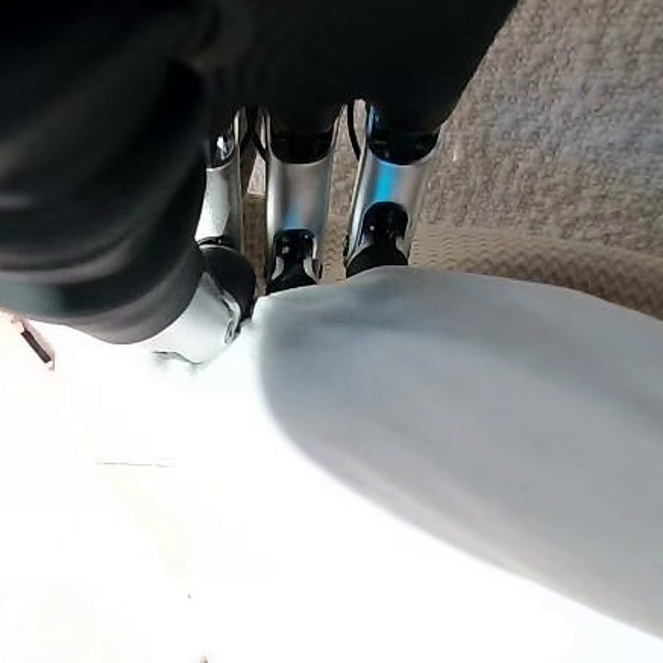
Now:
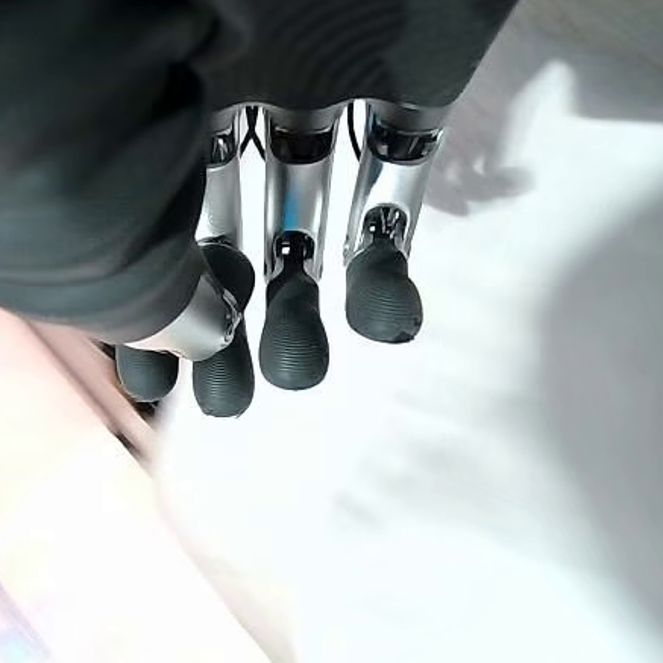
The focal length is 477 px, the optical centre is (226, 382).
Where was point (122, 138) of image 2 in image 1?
on the gripper
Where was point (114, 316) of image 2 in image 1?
on the gripper
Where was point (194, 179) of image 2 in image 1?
on the gripper
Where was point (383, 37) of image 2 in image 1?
on the gripper
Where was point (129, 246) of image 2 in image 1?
on the gripper
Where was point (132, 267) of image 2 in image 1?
on the gripper
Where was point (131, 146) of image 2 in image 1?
on the gripper
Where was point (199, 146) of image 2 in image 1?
on the gripper
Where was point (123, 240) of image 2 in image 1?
on the gripper
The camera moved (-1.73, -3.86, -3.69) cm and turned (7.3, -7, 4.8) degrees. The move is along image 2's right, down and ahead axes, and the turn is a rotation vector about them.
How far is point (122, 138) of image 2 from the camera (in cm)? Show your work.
Same point in image 1: it moves with the camera, so can't triangulate
Depth by eye ≈ 7.2 cm
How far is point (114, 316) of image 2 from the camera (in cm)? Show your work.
Same point in image 1: it moves with the camera, so can't triangulate
Depth by eye ≈ 10.1 cm
